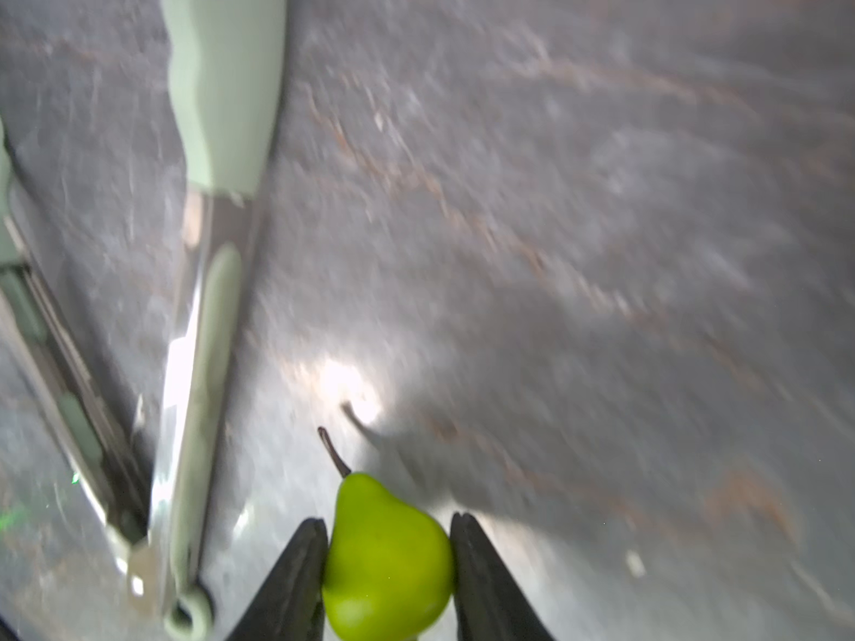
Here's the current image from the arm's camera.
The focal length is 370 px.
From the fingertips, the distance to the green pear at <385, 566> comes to 0.020 m.
